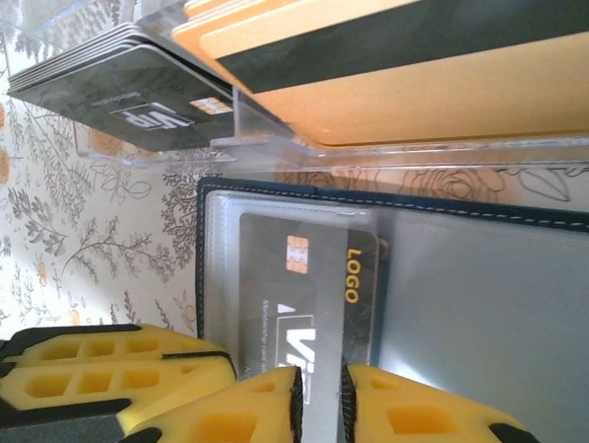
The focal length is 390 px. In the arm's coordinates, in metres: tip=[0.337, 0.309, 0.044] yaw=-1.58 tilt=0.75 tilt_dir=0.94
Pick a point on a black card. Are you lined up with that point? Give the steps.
Black card: at (139, 96)
Where the gripper would land if it went straight down: (364, 359)
Error right in the picture: about -0.056 m
Error up in the picture: about 0.078 m
Picture right, in the arm's axes = (cos(yaw), sin(yaw)) = (cos(-1.58), sin(-1.58)) = (-0.009, -1.000)
Picture up, in the arm's axes = (-sin(yaw), cos(yaw)) = (1.000, -0.009)
Move = error right * picture right + error up * picture up = -0.056 * (-0.009, -1.000) + 0.078 * (1.000, -0.009) = (0.079, 0.055) m
Target = tip + move = (0.337, 0.309) + (0.079, 0.055) = (0.416, 0.364) m
Length of the move = sqrt(0.079^2 + 0.055^2) = 0.096 m
Lined up (within 0.02 m)? 0.096 >= 0.02, so no
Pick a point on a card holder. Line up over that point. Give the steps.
Card holder: at (504, 300)
Where the gripper would land if it went straight down: (364, 359)
Error right in the picture: about 0.035 m
Error up in the picture: about 0.019 m
Picture right, in the arm's axes = (cos(yaw), sin(yaw)) = (cos(-1.58), sin(-1.58)) = (-0.009, -1.000)
Picture up, in the arm's axes = (-sin(yaw), cos(yaw)) = (1.000, -0.009)
Move = error right * picture right + error up * picture up = 0.035 * (-0.009, -1.000) + 0.019 * (1.000, -0.009) = (0.019, -0.035) m
Target = tip + move = (0.337, 0.309) + (0.019, -0.035) = (0.356, 0.274) m
Length of the move = sqrt(0.019^2 + (-0.035)^2) = 0.040 m
Lined up to begin with (within 0.02 m)? 0.040 >= 0.02, so no
